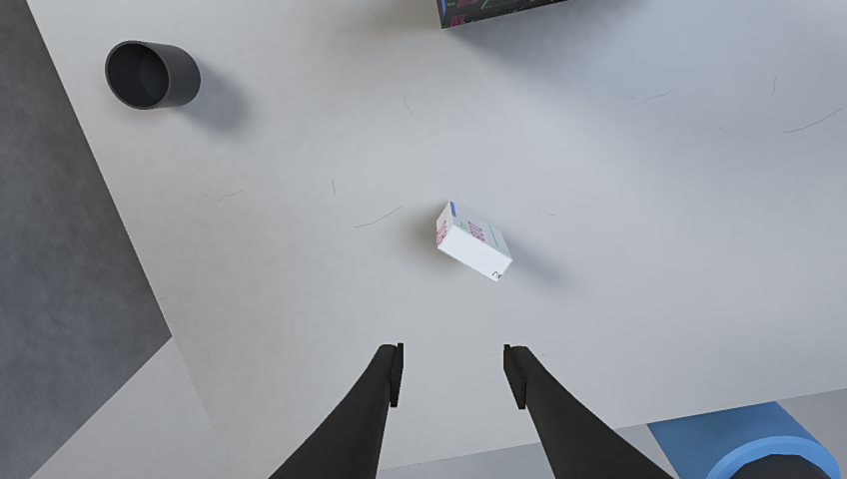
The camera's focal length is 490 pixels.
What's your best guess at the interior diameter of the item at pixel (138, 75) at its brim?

2.9 cm

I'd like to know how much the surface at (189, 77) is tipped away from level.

90 deg

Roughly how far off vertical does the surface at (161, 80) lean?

90 deg

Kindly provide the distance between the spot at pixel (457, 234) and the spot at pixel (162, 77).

17.8 cm

